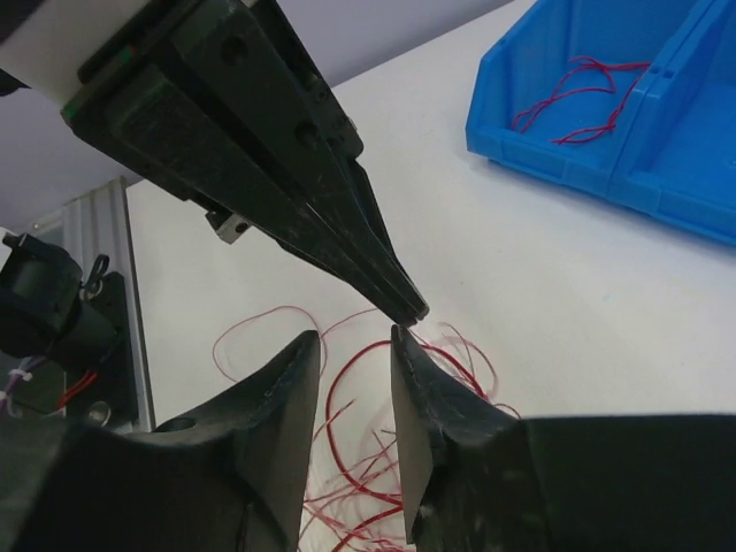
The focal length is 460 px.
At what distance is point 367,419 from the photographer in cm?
37.7

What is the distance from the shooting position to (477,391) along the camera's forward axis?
369mm

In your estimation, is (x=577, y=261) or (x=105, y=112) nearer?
(x=105, y=112)

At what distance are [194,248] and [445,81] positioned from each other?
15.47 inches

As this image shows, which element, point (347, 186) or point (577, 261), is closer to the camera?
point (347, 186)

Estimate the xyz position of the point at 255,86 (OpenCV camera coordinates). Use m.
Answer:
(-0.033, -0.056, 0.131)

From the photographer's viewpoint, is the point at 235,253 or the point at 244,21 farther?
the point at 235,253

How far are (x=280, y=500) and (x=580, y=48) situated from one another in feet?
2.089

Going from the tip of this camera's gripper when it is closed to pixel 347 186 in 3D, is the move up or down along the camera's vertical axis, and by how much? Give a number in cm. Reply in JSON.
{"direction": "up", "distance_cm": 5.1}

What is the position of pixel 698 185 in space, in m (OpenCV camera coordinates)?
(0.311, -0.088, 0.426)

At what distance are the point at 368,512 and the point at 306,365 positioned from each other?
26.9 centimetres

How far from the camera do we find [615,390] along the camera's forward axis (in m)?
0.345

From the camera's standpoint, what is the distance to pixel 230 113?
5.36 inches

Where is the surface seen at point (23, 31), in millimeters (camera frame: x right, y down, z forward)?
(-85, -61, 111)

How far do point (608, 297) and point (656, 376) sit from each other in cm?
7.5

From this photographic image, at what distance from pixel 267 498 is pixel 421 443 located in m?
0.029

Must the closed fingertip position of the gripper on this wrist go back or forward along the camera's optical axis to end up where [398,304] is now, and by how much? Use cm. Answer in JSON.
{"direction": "forward", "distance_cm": 2.5}

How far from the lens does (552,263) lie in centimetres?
41.9

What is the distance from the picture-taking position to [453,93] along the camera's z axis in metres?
0.592

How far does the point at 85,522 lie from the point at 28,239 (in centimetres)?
44.4

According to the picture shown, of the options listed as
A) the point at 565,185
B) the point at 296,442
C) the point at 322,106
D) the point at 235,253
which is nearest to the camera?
the point at 296,442

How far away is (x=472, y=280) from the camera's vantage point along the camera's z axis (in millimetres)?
429

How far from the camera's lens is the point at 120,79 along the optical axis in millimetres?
122

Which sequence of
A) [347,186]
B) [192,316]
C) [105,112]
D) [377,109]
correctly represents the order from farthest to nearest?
[377,109], [192,316], [347,186], [105,112]

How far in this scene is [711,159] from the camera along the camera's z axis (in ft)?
1.438

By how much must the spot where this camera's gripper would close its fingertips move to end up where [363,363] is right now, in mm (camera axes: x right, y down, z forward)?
(0, 57, 257)

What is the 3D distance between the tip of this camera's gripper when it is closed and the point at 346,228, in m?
0.038
